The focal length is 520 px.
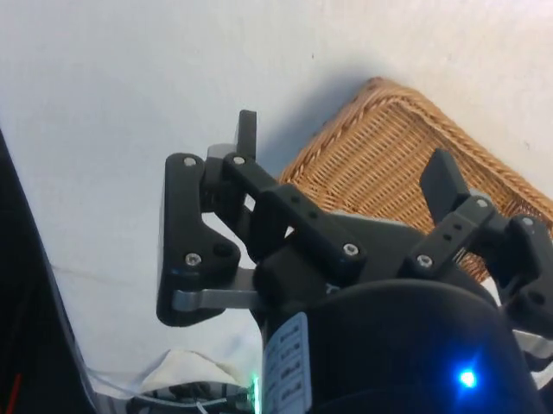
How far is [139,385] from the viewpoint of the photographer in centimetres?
88.5

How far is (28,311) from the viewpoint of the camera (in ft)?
3.840

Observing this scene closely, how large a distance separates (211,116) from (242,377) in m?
0.517

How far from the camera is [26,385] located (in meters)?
1.063

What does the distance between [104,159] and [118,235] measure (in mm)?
118

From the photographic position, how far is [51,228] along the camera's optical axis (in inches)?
24.37

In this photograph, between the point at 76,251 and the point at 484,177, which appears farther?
the point at 76,251

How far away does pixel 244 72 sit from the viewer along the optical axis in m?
0.482

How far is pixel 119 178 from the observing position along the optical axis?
568 mm

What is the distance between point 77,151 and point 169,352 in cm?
40.3

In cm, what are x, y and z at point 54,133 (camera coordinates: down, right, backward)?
(-8.2, -22.0, -52.1)

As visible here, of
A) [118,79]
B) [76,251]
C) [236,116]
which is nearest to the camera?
[118,79]

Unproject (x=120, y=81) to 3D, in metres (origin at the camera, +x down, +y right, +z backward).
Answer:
(-0.124, -0.144, -0.484)

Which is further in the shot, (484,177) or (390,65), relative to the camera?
(484,177)

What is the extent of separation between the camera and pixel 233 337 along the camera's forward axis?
803 millimetres

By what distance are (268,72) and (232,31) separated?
49 mm

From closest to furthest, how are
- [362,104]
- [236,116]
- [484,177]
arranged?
[362,104], [236,116], [484,177]

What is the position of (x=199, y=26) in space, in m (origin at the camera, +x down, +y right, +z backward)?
(-0.162, -0.067, -0.450)

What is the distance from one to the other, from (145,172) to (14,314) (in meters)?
0.792

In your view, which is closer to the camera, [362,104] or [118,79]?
[362,104]

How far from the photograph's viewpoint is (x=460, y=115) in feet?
1.733

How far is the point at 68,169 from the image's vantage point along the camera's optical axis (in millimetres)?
555

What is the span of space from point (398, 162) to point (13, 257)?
1.070 metres
